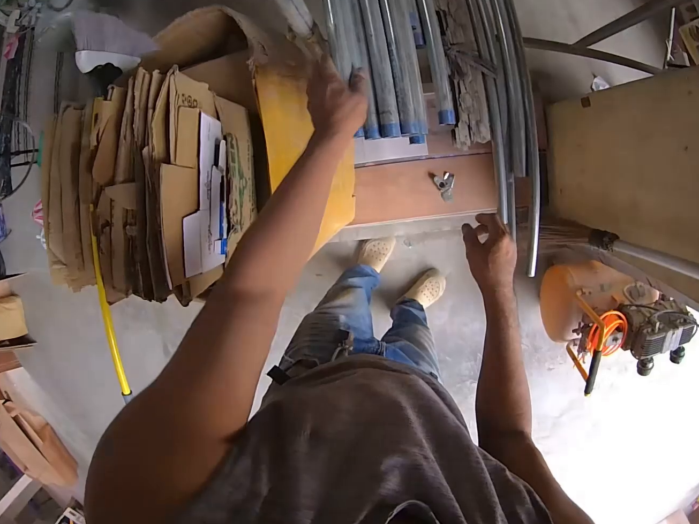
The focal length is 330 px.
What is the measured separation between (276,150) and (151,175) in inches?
12.28

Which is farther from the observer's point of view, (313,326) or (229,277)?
(313,326)

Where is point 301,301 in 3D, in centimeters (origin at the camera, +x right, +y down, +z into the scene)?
(-21.3, 17.8, 146.7)

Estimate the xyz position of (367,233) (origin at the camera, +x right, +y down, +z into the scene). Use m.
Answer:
(0.067, -0.105, 1.223)

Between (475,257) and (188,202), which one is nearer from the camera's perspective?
(188,202)

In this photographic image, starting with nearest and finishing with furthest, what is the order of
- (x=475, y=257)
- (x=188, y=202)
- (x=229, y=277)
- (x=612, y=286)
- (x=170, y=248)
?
1. (x=229, y=277)
2. (x=170, y=248)
3. (x=188, y=202)
4. (x=475, y=257)
5. (x=612, y=286)

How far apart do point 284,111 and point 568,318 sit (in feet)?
3.790

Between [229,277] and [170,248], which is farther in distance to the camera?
[170,248]

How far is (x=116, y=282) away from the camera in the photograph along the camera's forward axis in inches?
17.30

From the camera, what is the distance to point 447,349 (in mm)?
1512

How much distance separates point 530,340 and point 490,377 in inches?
48.51

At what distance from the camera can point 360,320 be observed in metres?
0.782

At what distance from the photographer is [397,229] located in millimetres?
1183

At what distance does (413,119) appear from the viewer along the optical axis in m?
0.514

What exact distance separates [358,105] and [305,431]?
0.416 meters

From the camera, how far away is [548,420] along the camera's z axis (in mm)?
1581

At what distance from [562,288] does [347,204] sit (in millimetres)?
858

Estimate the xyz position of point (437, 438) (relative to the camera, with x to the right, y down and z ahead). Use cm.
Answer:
(8.6, 17.2, 27.8)

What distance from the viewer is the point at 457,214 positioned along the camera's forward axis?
3.687ft

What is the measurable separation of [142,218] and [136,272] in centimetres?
10.0

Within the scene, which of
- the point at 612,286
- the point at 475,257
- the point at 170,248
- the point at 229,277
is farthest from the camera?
the point at 612,286

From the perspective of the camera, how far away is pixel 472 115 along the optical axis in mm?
575

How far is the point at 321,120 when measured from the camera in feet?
1.438
